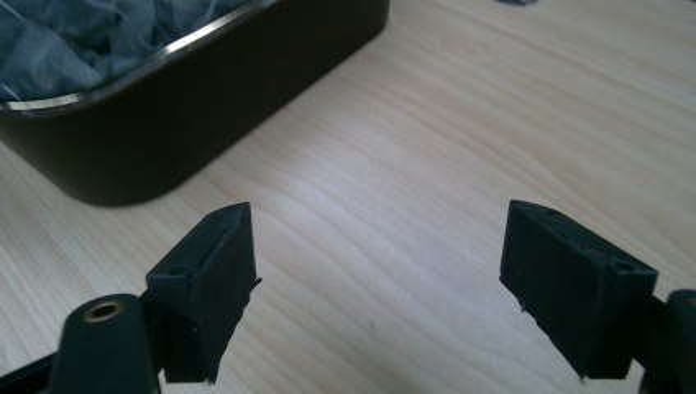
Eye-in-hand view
Prompt: Which one is more in the foreground, the spot at (210,248) or the spot at (299,304)?
Response: The spot at (210,248).

Prompt: What distance separates the spot at (158,155) from the camera? [m]
Response: Roughly 0.162 m.

Prompt: Measured from the camera, is the spot at (324,77) farther than the spot at (486,220)? Reply YES or NO.
Response: YES.

Prompt: For my depth test, please say which of the spot at (677,255) and the spot at (302,340) is the farther object.
Response: The spot at (677,255).

Prompt: How far are the spot at (299,304) and the spot at (210,248) from each other? [m]
Response: Roughly 0.091 m.

